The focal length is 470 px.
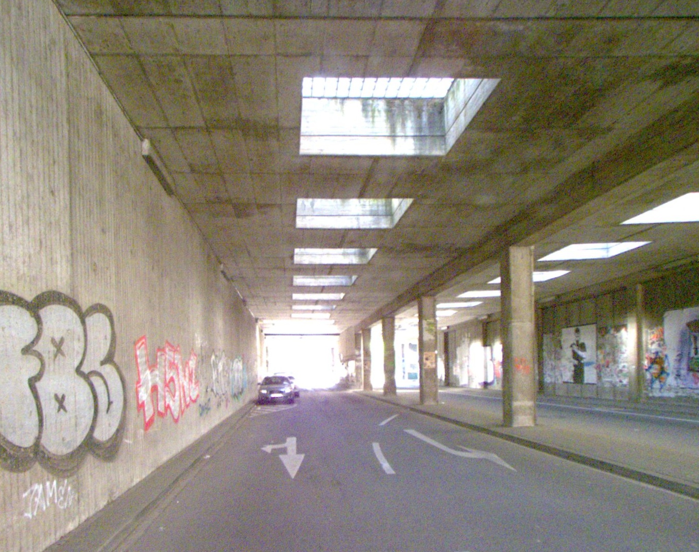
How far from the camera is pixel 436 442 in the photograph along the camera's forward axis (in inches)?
395

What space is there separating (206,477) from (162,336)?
8.05ft

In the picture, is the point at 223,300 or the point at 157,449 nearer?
the point at 157,449

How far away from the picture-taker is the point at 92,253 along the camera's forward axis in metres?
4.89

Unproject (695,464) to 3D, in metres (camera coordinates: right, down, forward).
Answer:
(5.08, 2.83, 7.18)

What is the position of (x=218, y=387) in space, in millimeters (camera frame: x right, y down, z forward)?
(-3916, 3204, 13055)

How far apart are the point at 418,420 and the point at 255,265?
6953 mm

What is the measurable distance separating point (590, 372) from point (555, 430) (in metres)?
11.7

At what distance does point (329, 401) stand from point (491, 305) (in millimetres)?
10564

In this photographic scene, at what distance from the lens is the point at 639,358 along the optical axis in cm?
1889

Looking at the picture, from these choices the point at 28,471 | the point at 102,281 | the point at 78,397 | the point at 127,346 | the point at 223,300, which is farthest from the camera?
the point at 223,300

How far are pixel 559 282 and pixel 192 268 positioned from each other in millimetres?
15388

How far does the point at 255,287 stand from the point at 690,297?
1497 cm

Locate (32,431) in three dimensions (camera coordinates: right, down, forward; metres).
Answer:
(-2.62, 1.23, 3.39)

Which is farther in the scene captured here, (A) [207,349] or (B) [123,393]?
(A) [207,349]

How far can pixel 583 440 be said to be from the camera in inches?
370

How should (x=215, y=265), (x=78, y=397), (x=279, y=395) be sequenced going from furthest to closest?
(x=279, y=395) → (x=215, y=265) → (x=78, y=397)

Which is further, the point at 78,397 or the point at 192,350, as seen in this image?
the point at 192,350

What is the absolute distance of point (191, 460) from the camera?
7823mm

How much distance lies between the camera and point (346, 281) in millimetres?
19087

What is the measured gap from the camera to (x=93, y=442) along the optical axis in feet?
14.6

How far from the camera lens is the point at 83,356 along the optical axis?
14.6ft

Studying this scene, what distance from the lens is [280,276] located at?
1641 cm
